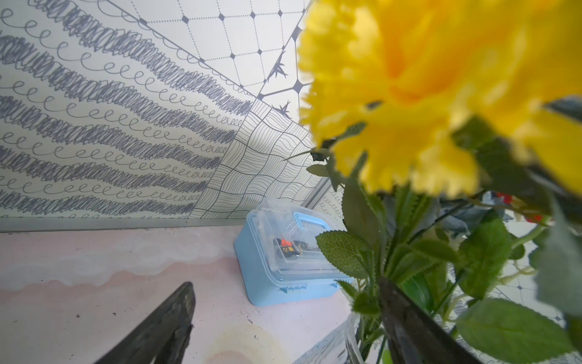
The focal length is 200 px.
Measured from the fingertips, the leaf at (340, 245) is 0.072 m away.
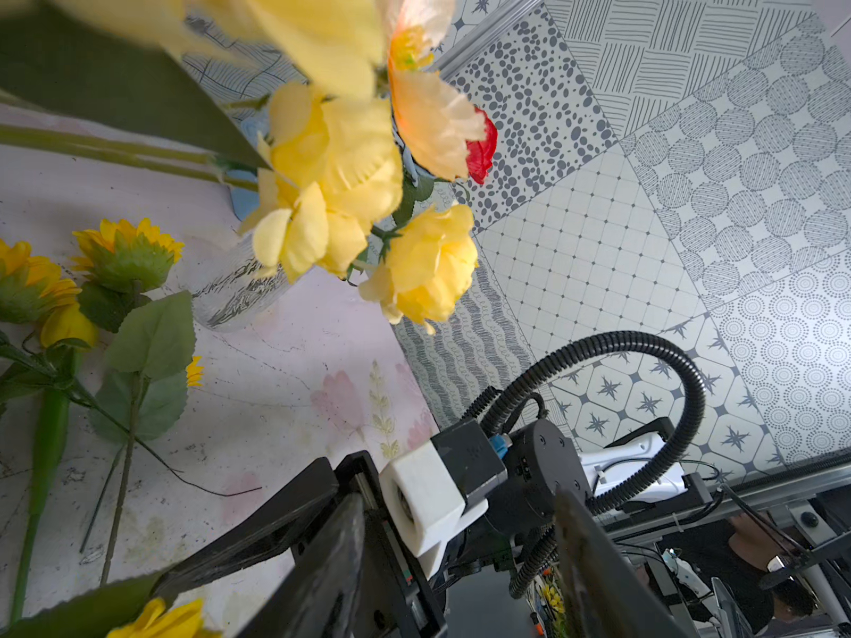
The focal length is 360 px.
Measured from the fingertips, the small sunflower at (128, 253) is 0.429 m away.
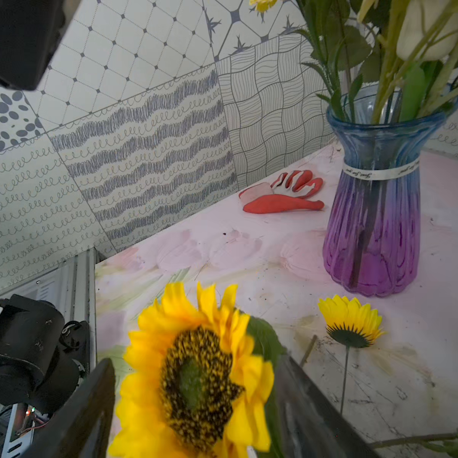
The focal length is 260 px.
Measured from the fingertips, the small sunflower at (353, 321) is 0.255 m away.
